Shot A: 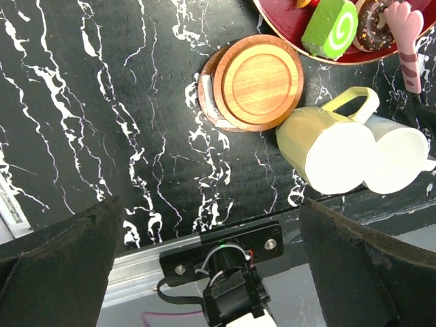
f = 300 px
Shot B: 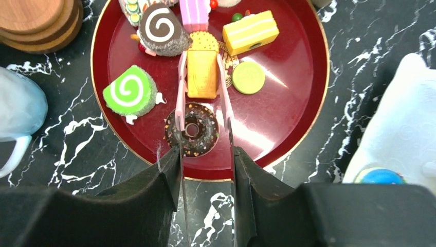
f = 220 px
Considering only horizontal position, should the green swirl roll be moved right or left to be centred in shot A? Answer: left
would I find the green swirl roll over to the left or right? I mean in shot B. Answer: left
